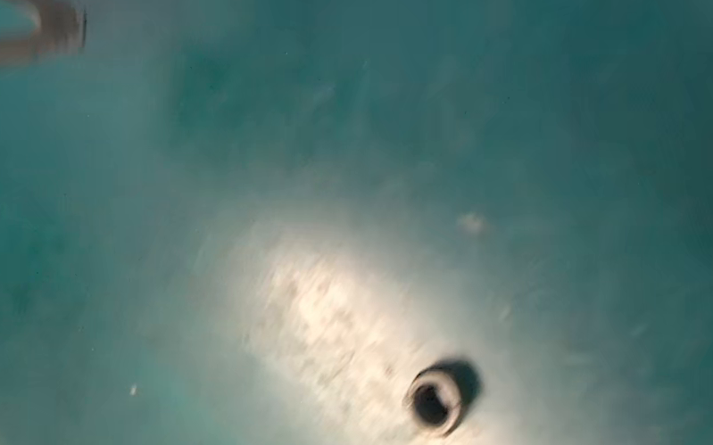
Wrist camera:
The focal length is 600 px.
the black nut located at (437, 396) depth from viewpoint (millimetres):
219
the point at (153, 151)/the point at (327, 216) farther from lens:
point at (153, 151)
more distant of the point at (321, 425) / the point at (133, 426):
point at (133, 426)
